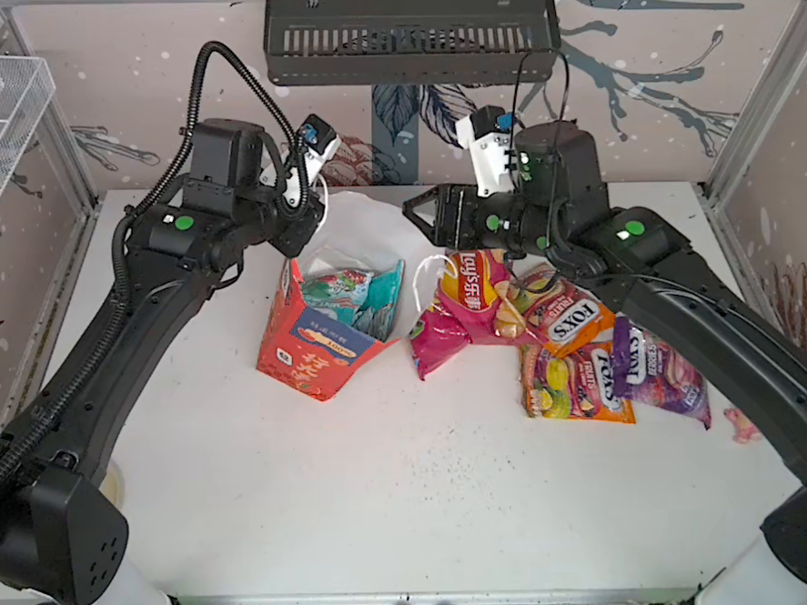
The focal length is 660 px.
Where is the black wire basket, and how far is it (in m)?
(308, 41), 0.951 m
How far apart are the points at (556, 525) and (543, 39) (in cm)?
65.8
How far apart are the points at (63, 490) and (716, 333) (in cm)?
46.8
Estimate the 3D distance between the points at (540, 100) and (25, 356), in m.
0.961
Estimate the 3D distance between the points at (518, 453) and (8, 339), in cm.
79.0
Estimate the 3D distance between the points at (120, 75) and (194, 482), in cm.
65.6
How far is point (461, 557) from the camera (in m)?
0.830
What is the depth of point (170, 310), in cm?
52.6
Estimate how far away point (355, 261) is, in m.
1.033
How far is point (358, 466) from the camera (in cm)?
91.4
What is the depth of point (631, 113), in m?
1.157
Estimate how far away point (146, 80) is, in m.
1.088
